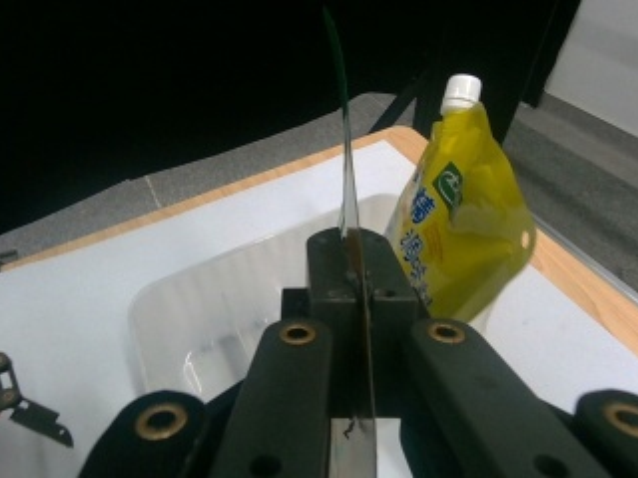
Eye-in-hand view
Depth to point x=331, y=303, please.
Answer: The depth is 7.8 centimeters.
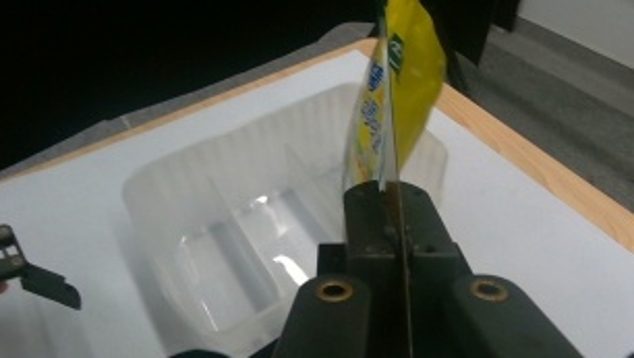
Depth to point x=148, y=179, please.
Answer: The depth is 37.0 centimeters.
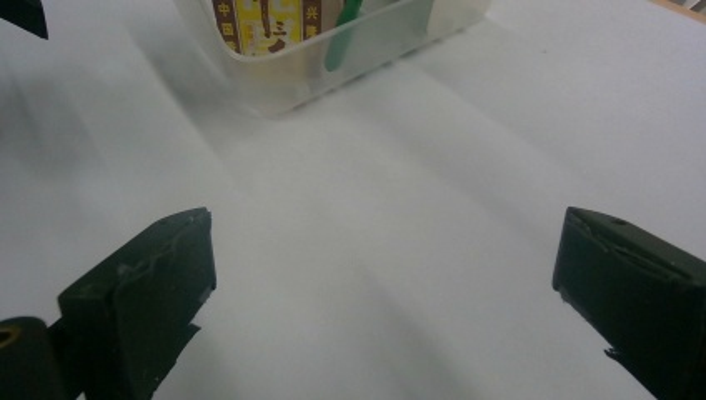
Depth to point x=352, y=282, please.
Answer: The depth is 17.5 centimeters.
